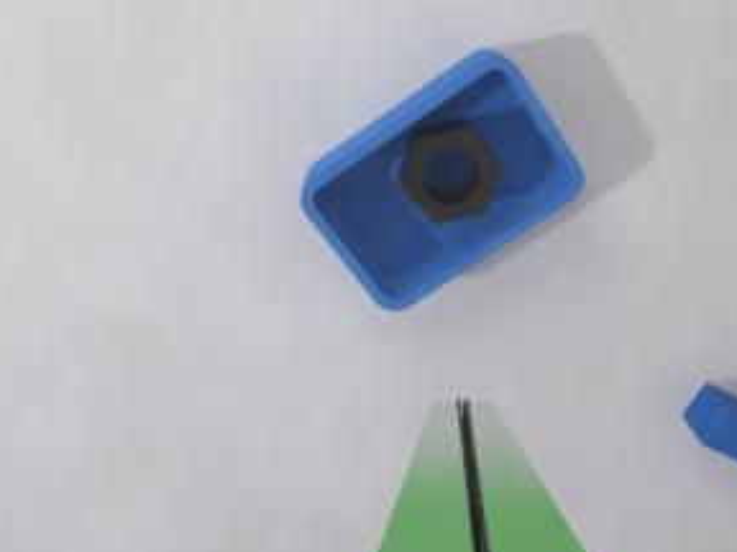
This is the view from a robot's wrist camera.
> Estimate the camera's range to the tray at <395, 226>. A rough figure will do.
Around 13in.
> Estimate the camera's range to the nut at <464, 195>. A rough figure will do.
Around 12in.
> Estimate the camera's range to point <24, 136>. A rough figure will do.
Around 13in.
> Estimate the camera's range to point <254, 85>. A rough figure will do.
Around 12in.
> Estimate the camera's range to point <259, 39>. A rough figure will do.
Around 12in.
